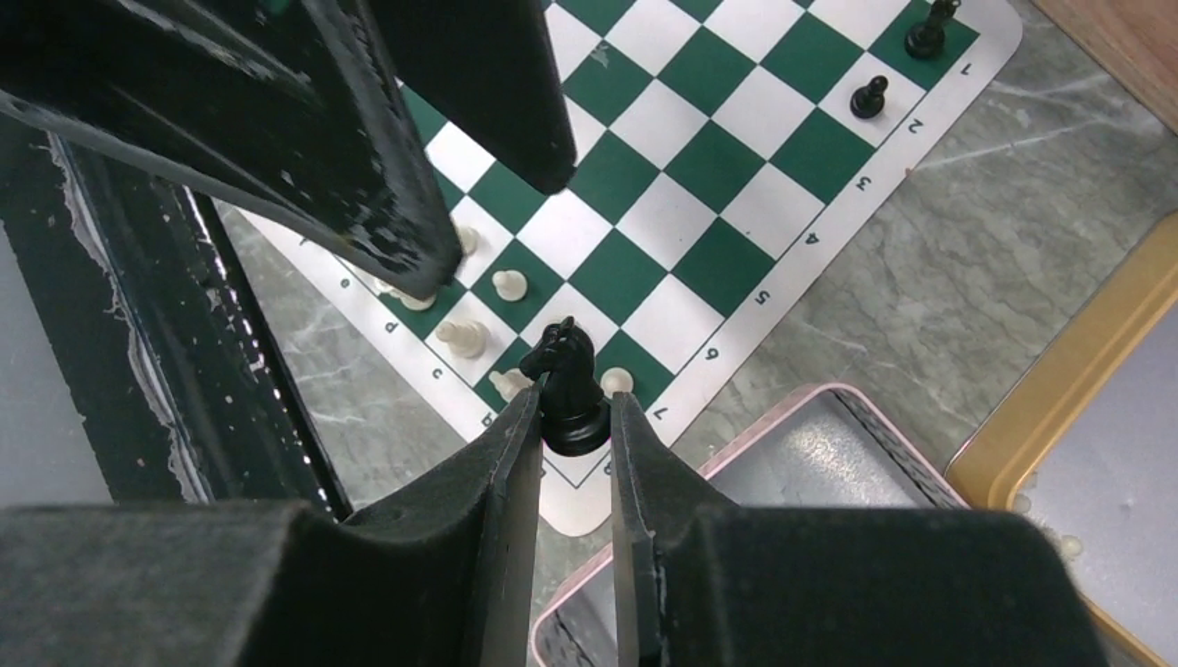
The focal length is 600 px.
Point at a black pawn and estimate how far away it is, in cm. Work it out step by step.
Location: (868, 96)
Edge pixels: (855, 114), (887, 82)
Apparent size = √((887 - 855)² + (114 - 82)²) = 45 px
Actual size ≈ 2.2 cm
Depth = focal length × actual size / apparent size = 600 × 2.2 / 45 = 29.3 cm
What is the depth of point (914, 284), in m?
0.284
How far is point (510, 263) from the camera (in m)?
0.316
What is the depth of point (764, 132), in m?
0.302
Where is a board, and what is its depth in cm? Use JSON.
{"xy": [738, 174], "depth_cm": 30.1}
